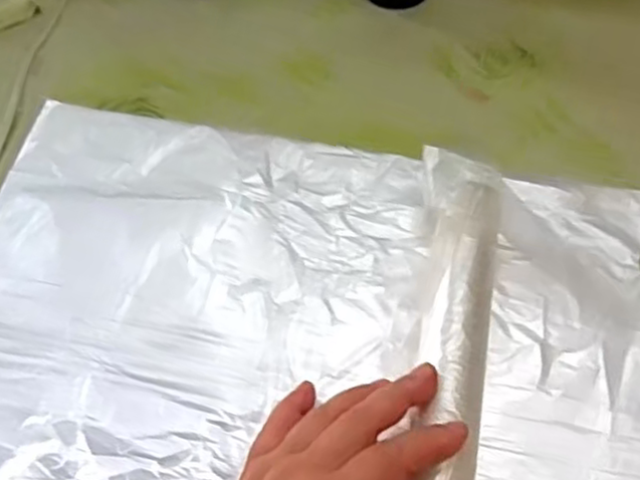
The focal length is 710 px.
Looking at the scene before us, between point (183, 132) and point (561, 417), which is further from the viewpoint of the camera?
point (183, 132)

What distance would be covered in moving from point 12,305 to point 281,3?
370 millimetres

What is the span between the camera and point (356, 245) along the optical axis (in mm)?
501

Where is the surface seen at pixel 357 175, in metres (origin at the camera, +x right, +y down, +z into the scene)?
(0.027, -0.049, 0.533)

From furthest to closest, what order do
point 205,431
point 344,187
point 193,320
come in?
point 344,187
point 193,320
point 205,431

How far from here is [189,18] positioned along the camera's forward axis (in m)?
0.65

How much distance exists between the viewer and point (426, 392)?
1.296ft

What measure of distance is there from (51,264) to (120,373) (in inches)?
4.17

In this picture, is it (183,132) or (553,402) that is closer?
(553,402)

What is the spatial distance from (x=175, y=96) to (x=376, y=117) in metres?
0.17

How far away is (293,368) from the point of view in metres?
0.45

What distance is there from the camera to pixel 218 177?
53.1 centimetres

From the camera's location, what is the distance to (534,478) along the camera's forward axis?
1.347 ft

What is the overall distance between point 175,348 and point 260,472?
11.3 cm

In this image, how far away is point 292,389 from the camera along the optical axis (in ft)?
1.43

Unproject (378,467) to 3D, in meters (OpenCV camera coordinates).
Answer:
(0.027, 0.108, 0.353)

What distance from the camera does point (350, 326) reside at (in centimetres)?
46.3

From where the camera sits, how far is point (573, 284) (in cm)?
47.7

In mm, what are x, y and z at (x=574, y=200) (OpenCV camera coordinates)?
(182, -30, 518)

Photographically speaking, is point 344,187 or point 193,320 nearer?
point 193,320

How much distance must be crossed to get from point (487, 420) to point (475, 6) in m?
0.40

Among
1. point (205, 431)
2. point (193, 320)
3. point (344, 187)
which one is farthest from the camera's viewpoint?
point (344, 187)

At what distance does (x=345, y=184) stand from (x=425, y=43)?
0.607 ft
